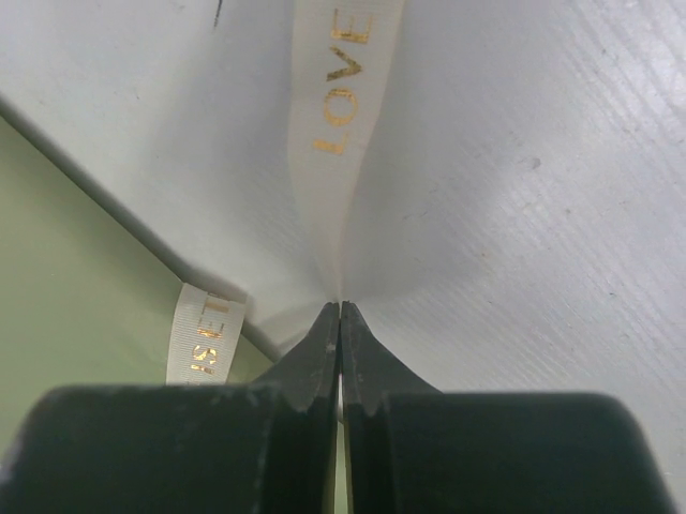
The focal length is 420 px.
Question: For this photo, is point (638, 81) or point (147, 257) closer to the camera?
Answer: point (638, 81)

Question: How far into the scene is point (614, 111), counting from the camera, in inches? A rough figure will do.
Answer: 4

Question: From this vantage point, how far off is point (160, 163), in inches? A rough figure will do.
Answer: 6

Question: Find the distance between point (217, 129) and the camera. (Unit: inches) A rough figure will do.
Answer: 5

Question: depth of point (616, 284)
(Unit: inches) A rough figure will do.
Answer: 5

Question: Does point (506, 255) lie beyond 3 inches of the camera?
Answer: Yes.

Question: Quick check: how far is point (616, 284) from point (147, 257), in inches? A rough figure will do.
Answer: 7

